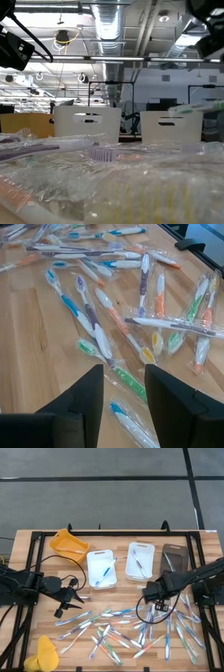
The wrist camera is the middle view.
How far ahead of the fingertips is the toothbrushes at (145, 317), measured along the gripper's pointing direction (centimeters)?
17.3 cm

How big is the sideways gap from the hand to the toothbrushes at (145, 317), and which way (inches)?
1.6 in to the right

